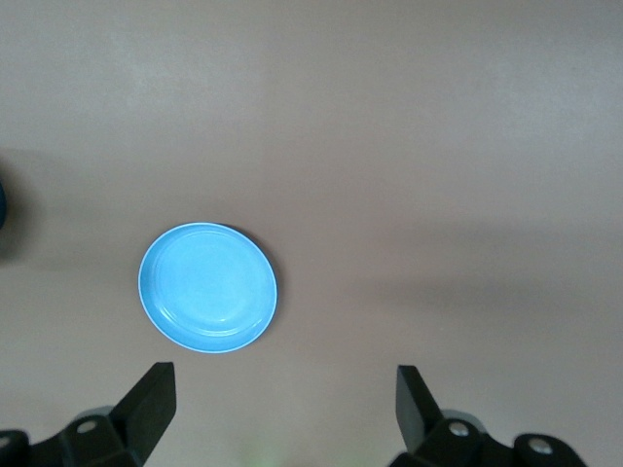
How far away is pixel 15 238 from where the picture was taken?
0.547 metres

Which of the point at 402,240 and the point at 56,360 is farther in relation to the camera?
the point at 56,360

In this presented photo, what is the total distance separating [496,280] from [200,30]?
521mm

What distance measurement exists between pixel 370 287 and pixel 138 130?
0.386 m

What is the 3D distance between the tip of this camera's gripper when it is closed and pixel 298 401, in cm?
47.9

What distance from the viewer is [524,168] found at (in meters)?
0.496

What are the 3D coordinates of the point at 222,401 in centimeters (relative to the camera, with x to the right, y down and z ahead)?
(-14.7, 26.8, 60.3)

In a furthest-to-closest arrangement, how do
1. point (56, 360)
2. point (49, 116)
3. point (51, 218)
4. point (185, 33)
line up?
1. point (56, 360)
2. point (51, 218)
3. point (49, 116)
4. point (185, 33)

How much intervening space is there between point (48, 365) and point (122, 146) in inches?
14.94

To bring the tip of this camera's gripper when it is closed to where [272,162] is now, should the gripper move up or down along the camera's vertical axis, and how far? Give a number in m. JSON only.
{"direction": "up", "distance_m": 0.157}

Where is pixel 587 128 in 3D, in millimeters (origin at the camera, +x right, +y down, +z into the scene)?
(353, -137, 482)

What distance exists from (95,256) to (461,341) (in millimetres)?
556

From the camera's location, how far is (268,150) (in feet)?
1.650

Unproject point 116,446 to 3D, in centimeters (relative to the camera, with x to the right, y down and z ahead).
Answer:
(-5.3, 5.7, 10.1)

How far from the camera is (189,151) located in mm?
507

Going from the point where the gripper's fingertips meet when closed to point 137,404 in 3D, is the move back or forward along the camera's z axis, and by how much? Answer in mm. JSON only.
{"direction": "back", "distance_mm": 46}

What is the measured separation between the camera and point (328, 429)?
0.607 meters

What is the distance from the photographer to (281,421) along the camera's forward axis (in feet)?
1.993

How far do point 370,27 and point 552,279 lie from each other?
0.424m

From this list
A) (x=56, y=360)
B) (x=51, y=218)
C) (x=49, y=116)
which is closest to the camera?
(x=49, y=116)

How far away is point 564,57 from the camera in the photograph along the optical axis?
1.517 feet

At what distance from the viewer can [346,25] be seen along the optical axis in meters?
0.462

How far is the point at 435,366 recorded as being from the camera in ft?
1.877

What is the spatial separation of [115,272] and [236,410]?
0.287 metres

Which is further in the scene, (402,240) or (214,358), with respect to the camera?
(214,358)

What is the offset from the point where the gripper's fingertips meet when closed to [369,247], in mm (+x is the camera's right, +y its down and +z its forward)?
(89, -42, 367)

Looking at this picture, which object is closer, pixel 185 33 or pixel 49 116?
pixel 185 33
